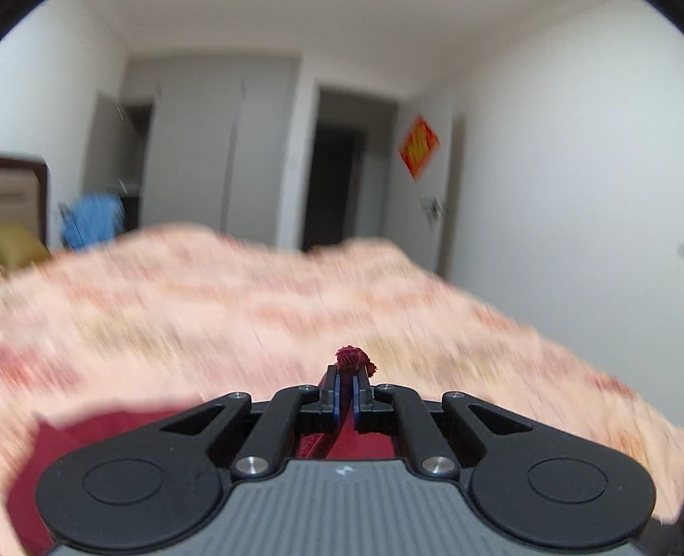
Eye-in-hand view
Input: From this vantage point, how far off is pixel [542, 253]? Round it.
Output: 164 cm
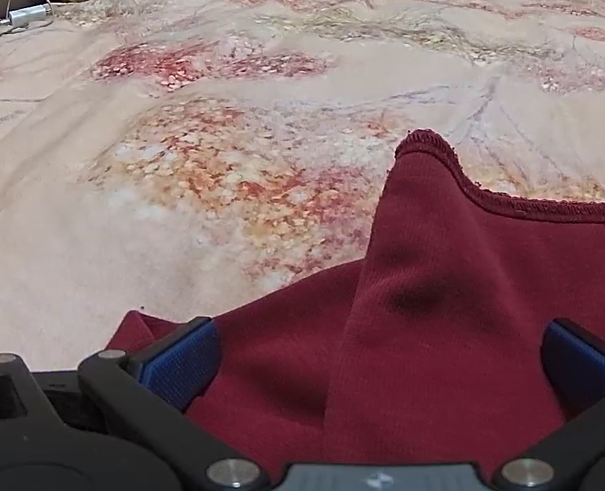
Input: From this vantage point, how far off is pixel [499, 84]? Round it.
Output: 34 cm
